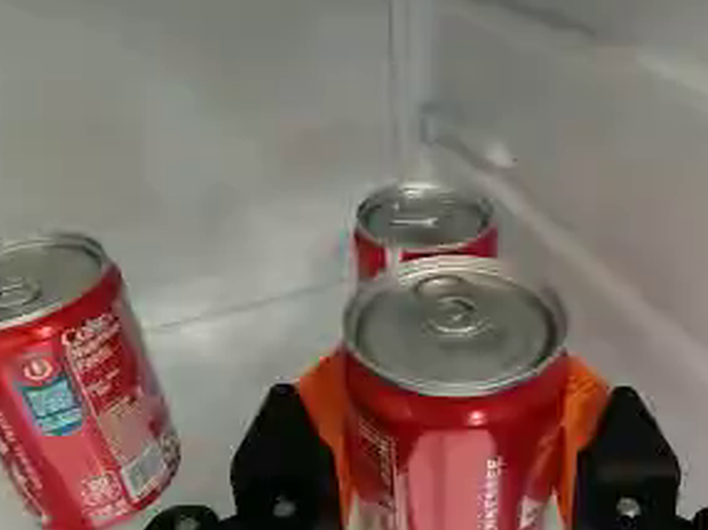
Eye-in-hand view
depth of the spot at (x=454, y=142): 13.0 in
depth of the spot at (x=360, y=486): 5.6 in
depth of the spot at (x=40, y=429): 8.5 in
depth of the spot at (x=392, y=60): 14.3 in
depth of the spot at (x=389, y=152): 15.3 in
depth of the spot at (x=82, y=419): 8.7 in
